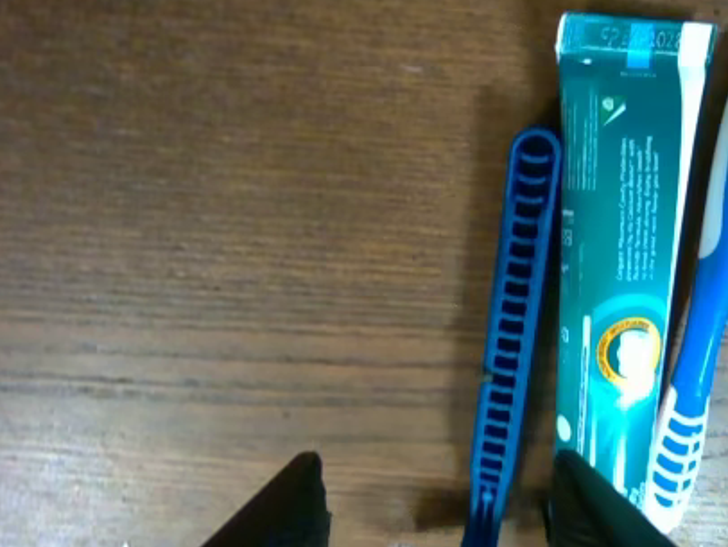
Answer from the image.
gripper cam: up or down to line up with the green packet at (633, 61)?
In the wrist camera frame, the gripper points at the green packet by going up.
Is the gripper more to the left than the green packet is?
Yes.
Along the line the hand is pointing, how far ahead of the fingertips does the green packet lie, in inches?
The approach-axis offset between the TCP and the green packet is 2.3 inches.
